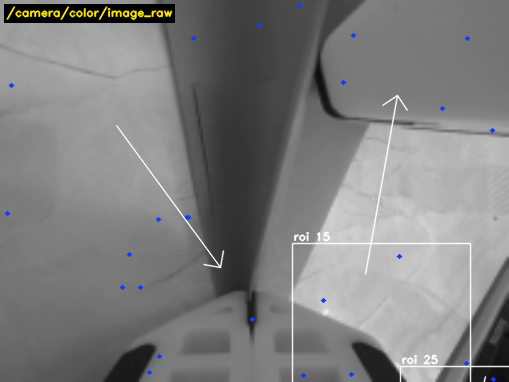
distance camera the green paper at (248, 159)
About 8.9 cm from the camera.
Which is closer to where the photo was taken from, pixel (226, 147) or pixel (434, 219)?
That would be pixel (226, 147).
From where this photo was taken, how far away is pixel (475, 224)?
It's roughly 25.6 cm from the lens.
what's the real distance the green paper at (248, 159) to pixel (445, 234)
It's about 18.7 cm.
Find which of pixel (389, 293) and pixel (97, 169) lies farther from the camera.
Pixel (389, 293) sits farther back.
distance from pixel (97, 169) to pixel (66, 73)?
Around 2.0 cm, point to point.
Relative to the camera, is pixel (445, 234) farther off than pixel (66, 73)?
yep
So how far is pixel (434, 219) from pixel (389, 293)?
About 6.8 cm, straight-line.
